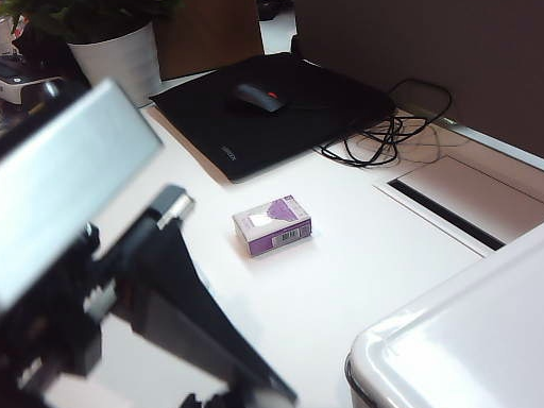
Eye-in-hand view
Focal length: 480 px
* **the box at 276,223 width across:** 2 in
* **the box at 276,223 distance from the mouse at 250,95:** 12 in
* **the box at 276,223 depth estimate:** 20 in
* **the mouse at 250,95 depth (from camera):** 30 in
